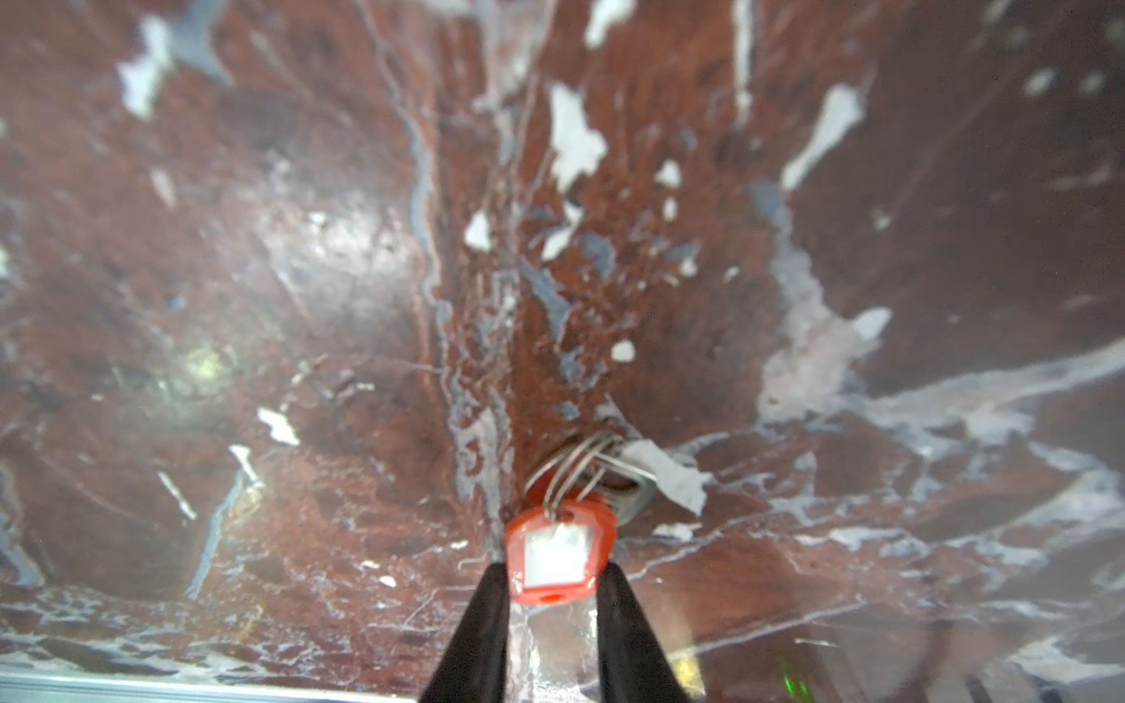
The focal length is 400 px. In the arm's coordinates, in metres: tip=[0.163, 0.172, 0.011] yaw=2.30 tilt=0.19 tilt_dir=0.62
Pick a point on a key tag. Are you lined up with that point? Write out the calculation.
Key tag: pixel (557, 557)
Going straight down, the gripper lands at: (543, 580)
Offset right in the picture ≈ 0.004 m
Offset up in the picture ≈ 0.012 m
Picture right, in the arm's axes = (cos(yaw), sin(yaw)) = (cos(2.30), sin(2.30)) = (-0.666, 0.746)
Picture up, in the arm's axes = (-sin(yaw), cos(yaw)) = (-0.746, -0.666)
Move = offset right × picture right + offset up × picture up = 0.004 × (-0.666, 0.746) + 0.012 × (-0.746, -0.666) = (-0.012, -0.005) m
New position = tip + move = (0.163, 0.172) + (-0.012, -0.005) = (0.151, 0.167) m
Length of the move = √((-0.012)² + (-0.005)²) = 0.013 m
Lined up (within 0.02 m)? 0.013 < 0.02, so yes
